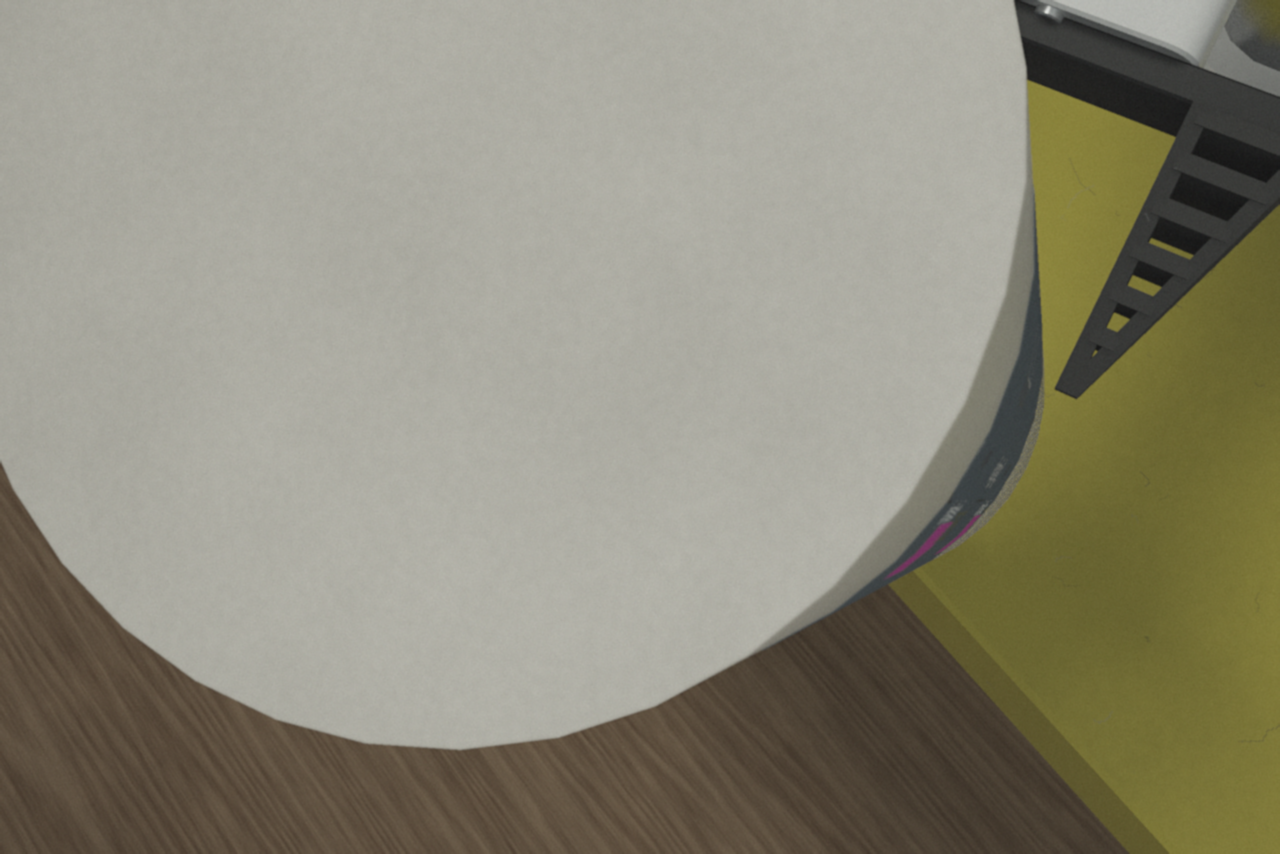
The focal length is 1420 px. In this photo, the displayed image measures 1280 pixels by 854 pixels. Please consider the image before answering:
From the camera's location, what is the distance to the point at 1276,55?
1.668 ft

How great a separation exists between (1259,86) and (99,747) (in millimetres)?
1084

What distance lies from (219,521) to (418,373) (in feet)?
0.066

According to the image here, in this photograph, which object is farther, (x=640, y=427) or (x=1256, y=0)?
(x=1256, y=0)

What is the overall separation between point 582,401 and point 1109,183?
1.563 ft

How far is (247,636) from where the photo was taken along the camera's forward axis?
109mm

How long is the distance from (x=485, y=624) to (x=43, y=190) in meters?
0.052

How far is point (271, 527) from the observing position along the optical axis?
10.9 centimetres

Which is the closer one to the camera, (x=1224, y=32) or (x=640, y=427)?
(x=640, y=427)

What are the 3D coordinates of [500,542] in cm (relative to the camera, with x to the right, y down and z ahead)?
(-1.0, 0.8, 10.4)

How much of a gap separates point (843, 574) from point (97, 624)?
4.275ft

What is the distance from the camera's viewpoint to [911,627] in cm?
129.5

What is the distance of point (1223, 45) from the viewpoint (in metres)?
0.518

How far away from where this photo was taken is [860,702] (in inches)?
49.77

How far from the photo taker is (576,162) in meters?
0.103

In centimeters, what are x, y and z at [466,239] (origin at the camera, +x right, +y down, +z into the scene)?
(-1.3, -1.4, 10.6)

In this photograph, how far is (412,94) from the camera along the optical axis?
0.107m

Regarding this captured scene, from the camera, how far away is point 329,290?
0.356 ft

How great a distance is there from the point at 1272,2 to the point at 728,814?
0.883 metres

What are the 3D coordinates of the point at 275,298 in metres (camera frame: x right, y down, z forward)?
(-0.028, -0.010, 0.110)
